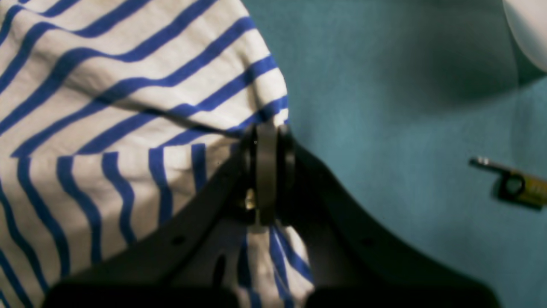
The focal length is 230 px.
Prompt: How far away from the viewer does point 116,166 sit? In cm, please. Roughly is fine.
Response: 11 centimetres

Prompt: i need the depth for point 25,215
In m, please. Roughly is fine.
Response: 0.11 metres

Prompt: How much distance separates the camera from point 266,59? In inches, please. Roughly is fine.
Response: 4 inches

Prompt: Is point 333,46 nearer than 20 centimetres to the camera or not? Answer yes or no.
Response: yes

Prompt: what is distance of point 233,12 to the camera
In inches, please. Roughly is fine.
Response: 4 inches

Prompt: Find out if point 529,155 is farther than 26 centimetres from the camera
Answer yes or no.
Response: no

